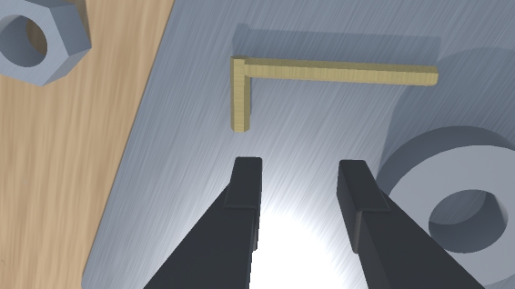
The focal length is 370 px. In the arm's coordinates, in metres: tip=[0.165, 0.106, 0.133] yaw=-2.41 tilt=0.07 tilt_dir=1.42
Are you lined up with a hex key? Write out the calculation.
Hex key: at (316, 73)
Spot straight below the gripper: (299, 130)
Gap right in the picture ≈ 0.006 m
Gap up in the picture ≈ 0.029 m
Picture right, in the arm's axes = (cos(yaw), sin(yaw)) = (cos(-2.41), sin(-2.41)) = (-0.744, -0.668)
Picture up, in the arm's axes = (-sin(yaw), cos(yaw)) = (0.668, -0.744)
Move = gap right × picture right + gap up × picture up = 0.006 × (-0.744, -0.668) + 0.029 × (0.668, -0.744) = (0.015, -0.026) m
New position = tip + move = (0.165, 0.106) + (0.015, -0.026) = (0.180, 0.080) m
Distance to move = √(0.015² + (-0.026)²) = 0.030 m
Lined up (within 0.02 m)? 0.030 ≥ 0.02, so no
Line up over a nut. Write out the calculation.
Nut: at (16, 44)
Spot straight below the gripper: (299, 130)
Gap right in the picture ≈ -0.118 m
Gap up in the picture ≈ 0.033 m
Picture right, in the arm's axes = (cos(yaw), sin(yaw)) = (cos(-2.41), sin(-2.41)) = (-0.744, -0.668)
Picture up, in the arm's axes = (-sin(yaw), cos(yaw)) = (0.668, -0.744)
Move = gap right × picture right + gap up × picture up = -0.118 × (-0.744, -0.668) + 0.033 × (0.668, -0.744) = (0.110, 0.054) m
New position = tip + move = (0.165, 0.106) + (0.110, 0.054) = (0.275, 0.160) m
Distance to move = √(0.110² + 0.054²) = 0.123 m
Lined up already (within 0.02 m)? 0.123 ≥ 0.02, so no
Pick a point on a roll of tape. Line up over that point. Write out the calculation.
Roll of tape: at (476, 166)
Spot straight below the gripper: (299, 130)
Gap right in the picture ≈ 0.070 m
Gap up in the picture ≈ -0.003 m
Picture right, in the arm's axes = (cos(yaw), sin(yaw)) = (cos(-2.41), sin(-2.41)) = (-0.744, -0.668)
Picture up, in the arm's axes = (-sin(yaw), cos(yaw)) = (0.668, -0.744)
Move = gap right × picture right + gap up × picture up = 0.070 × (-0.744, -0.668) + (-0.003) × (0.668, -0.744) = (-0.054, -0.045) m
New position = tip + move = (0.165, 0.106) + (-0.054, -0.045) = (0.111, 0.061) m
Distance to move = √((-0.054)² + (-0.045)²) = 0.070 m
Lined up already (within 0.02 m)? 0.070 ≥ 0.02, so no
